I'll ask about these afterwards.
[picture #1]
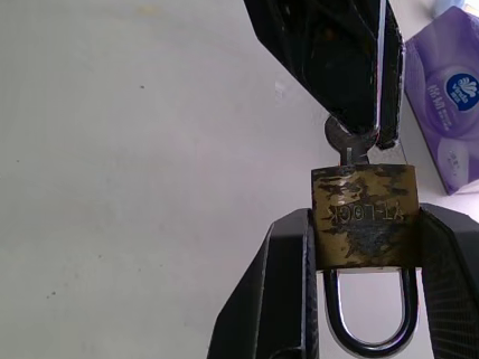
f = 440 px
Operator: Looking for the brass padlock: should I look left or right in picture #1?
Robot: Right
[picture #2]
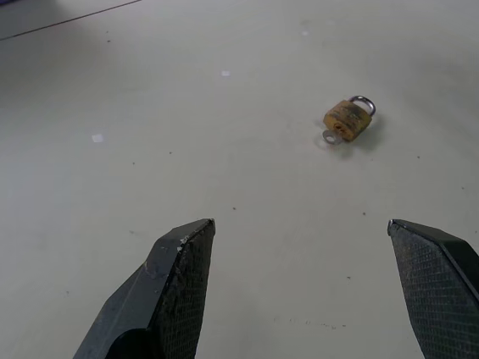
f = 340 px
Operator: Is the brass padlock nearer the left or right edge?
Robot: Right
